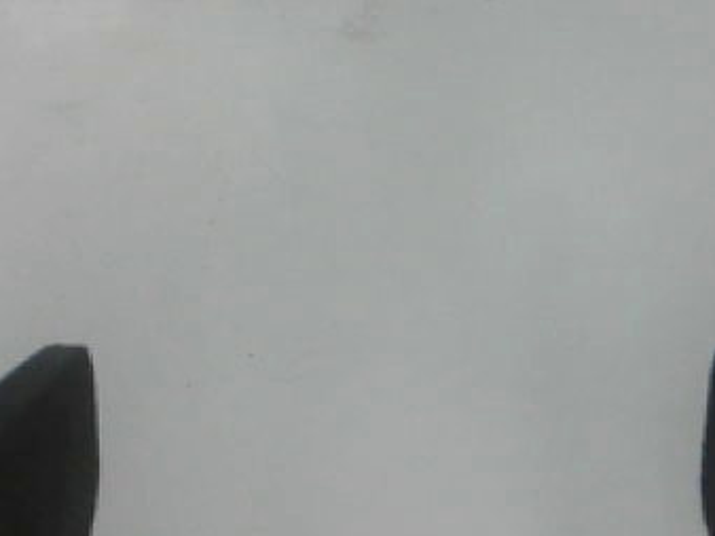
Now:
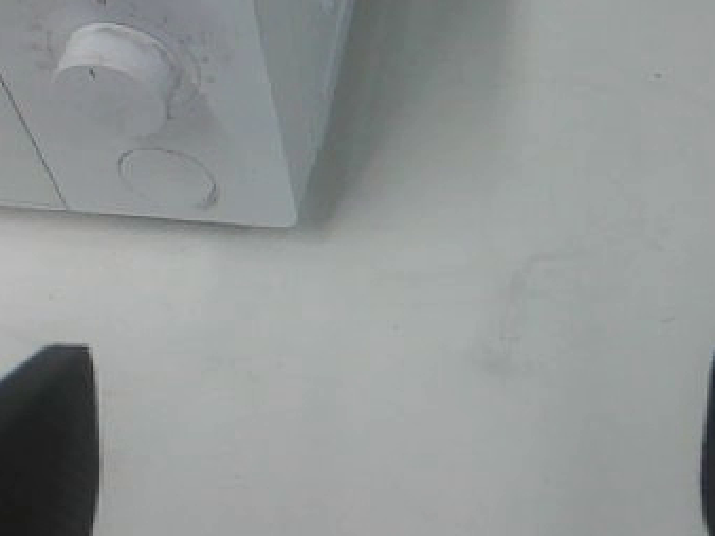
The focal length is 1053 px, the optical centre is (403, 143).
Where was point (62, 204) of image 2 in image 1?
out of view
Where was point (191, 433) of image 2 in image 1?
[123, 88]
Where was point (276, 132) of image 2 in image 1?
out of view
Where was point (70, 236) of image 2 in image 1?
out of view
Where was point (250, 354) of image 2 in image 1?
[167, 39]
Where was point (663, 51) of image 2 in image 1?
out of view
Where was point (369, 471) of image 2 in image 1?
[262, 101]
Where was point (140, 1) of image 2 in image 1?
out of view
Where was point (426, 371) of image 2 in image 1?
[306, 42]
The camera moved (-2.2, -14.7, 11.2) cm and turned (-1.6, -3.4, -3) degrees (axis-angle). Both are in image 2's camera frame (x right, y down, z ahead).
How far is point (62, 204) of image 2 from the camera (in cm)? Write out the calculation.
Match in image 1: out of view, so can't triangulate
Depth by eye ≈ 41.7 cm
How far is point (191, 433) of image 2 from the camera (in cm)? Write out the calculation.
Match in image 1: (123, 88)
Lens distortion: small
Without the rotation = (123, 88) rotated by (1.6, 3.4, 3) degrees = (192, 47)
Disparity in y = 47 − 433 = -386 px
Pixels from centre = 47 − 143 = -96 px
Depth = (focal length × move down − pixels from centre × move ahead) / disparity = (1053 × (-14.7) − (-96) × 11.2) / (-386) = (-15479.1 − (-1075.2)) / (-386) = -14403.9 / (-386) = 37.3 cm
